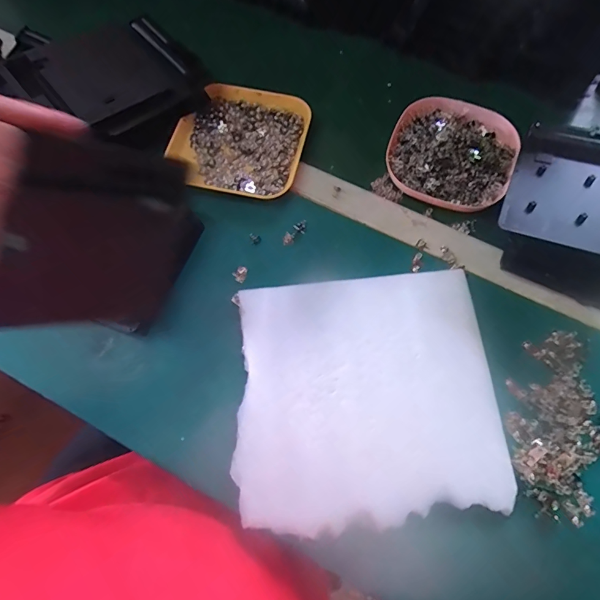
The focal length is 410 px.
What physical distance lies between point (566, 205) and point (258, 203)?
0.973 ft

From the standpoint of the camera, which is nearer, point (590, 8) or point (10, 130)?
point (10, 130)

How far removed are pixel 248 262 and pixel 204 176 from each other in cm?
11.5

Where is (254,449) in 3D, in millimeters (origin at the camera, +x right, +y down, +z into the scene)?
(-39, 130, 356)

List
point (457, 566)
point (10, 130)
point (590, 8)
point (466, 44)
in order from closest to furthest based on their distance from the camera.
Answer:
point (10, 130)
point (457, 566)
point (590, 8)
point (466, 44)

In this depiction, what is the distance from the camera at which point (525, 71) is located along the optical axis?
1.484ft

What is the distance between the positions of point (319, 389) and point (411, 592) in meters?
0.173

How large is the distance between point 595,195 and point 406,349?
216 mm

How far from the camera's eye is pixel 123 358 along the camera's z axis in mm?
401

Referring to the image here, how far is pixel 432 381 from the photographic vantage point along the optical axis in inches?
14.36

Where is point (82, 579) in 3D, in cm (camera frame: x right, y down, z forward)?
(-12.7, 16.4, 24.7)

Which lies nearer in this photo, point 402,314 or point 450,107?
point 402,314

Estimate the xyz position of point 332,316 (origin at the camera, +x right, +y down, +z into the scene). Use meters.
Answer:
(0.032, 0.016, 0.387)

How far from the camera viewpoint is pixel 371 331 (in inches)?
14.98

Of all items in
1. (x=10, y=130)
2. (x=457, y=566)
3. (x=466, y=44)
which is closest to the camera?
(x=10, y=130)

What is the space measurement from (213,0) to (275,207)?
0.333 metres

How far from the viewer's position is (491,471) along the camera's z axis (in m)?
0.344

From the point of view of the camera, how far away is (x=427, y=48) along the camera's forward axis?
488 millimetres

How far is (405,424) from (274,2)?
565mm

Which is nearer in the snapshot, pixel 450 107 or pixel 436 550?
pixel 436 550

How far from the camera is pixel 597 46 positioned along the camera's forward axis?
405mm

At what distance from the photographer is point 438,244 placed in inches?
16.55

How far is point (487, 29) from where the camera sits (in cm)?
44.3
